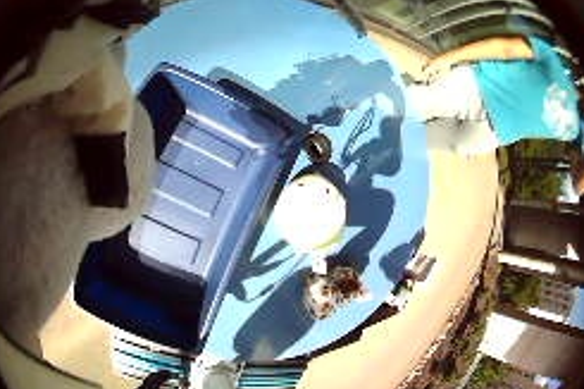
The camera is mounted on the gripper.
Give me the width of the pale round plush @ (311,211), please. Report lengths in meters. No need to be exact. Leave out the unit. 0.12
From where this photo was taken, how far away is the pale round plush @ (311,211)? Report lengths in meters. No need to be exact. Leave out the unit. 0.28
